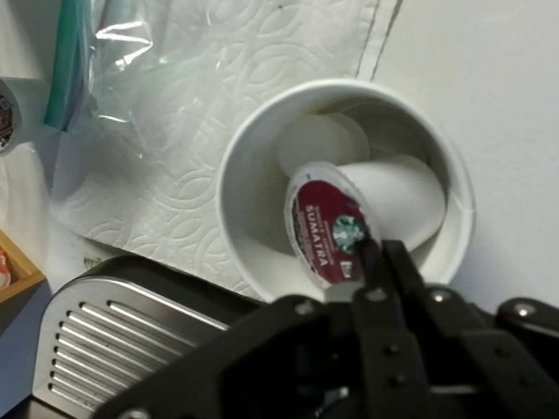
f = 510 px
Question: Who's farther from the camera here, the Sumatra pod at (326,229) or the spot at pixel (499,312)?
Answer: The Sumatra pod at (326,229)

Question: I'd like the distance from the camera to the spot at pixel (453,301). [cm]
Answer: 12.4 cm

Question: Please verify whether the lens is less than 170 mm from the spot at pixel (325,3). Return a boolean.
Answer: False

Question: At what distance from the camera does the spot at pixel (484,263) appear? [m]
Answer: 0.286 m

